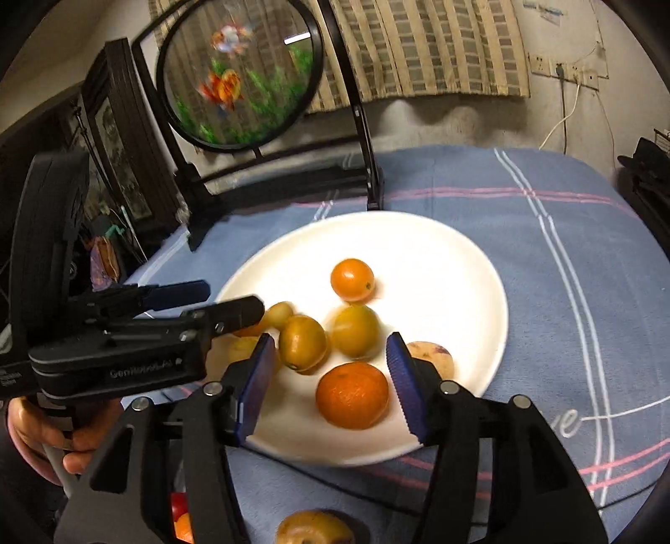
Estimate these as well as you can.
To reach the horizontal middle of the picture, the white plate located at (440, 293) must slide left.
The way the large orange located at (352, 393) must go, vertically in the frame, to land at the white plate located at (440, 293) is up.
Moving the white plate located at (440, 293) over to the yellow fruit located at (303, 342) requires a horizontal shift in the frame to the left.
